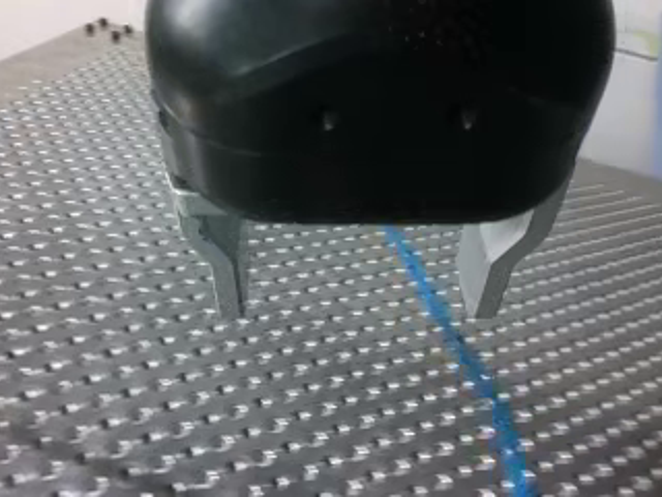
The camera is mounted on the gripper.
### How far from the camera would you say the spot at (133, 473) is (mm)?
262 millimetres

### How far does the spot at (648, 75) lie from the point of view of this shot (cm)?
104.6 centimetres

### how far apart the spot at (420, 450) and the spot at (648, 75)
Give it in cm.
95.2 centimetres

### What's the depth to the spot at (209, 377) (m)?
0.315 metres

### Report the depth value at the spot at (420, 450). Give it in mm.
307 millimetres

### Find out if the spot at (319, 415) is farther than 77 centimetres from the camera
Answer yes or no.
no

